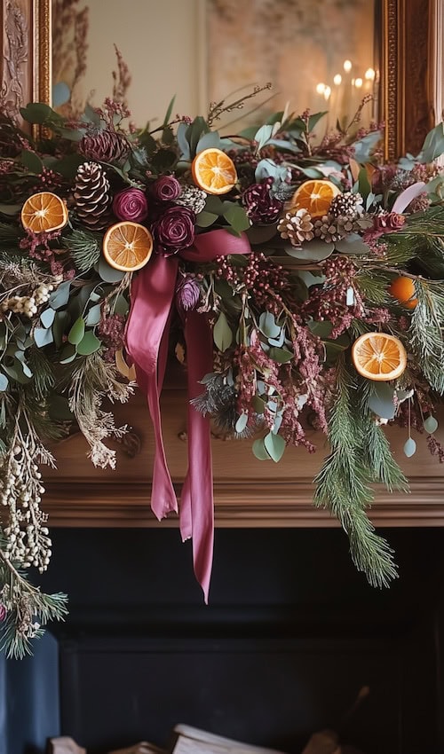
The estimated length of the pine cone at x=92, y=196 is 0.3 feet.
Physically, the ribbon tail at x=199, y=455 is about 1.2 feet in length.
End to end, the evergreen sprig at x=354, y=480 spans about 1.0 feet.
Edge to edge, the dried orange slice at x=379, y=356 spans 0.2 feet.
